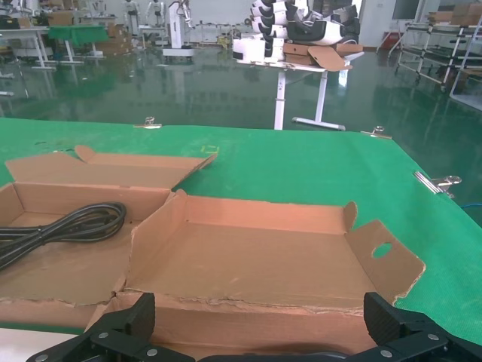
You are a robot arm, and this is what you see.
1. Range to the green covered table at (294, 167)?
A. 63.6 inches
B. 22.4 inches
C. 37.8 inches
B.
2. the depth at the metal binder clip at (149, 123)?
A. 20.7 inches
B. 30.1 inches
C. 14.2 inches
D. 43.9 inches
B.
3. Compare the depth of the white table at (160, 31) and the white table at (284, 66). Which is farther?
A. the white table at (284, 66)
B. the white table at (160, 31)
B.
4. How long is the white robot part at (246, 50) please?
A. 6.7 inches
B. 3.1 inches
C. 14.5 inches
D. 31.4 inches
A.
